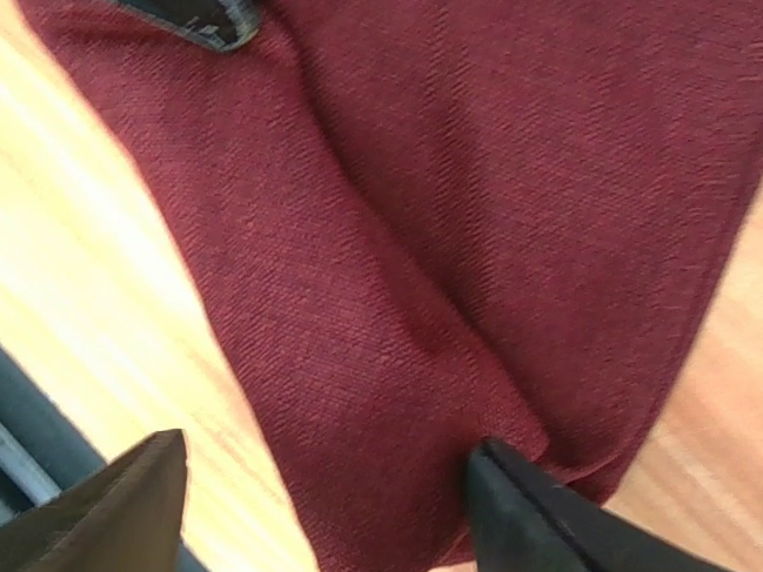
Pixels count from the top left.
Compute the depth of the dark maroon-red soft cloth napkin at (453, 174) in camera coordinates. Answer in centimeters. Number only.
16

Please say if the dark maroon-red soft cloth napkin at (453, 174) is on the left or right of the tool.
right

